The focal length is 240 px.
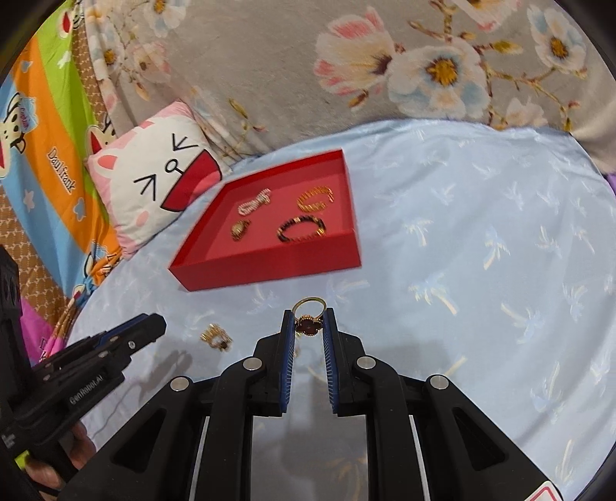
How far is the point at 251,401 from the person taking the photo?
63 millimetres

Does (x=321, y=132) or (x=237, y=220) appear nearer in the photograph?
(x=237, y=220)

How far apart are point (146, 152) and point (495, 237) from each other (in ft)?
2.304

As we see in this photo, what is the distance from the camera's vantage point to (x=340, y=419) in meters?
0.146

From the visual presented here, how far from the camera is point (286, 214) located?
0.370 metres

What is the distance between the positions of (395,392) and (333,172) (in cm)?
40.4

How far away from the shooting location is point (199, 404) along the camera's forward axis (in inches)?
2.42

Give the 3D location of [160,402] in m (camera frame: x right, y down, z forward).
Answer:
(-0.045, 0.043, 0.052)

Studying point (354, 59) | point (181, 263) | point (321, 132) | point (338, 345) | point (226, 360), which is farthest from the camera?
point (321, 132)

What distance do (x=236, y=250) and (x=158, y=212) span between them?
30.7 cm

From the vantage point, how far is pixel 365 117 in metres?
0.452

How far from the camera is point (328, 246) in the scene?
0.761ft

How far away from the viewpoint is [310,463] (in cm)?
12.5

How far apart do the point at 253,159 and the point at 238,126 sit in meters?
0.104

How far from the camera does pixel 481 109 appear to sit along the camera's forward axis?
0.329m

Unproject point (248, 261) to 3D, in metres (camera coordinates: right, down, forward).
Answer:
(-0.067, 0.002, 0.254)

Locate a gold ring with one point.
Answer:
(309,317)

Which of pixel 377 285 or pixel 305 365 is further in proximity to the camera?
pixel 377 285
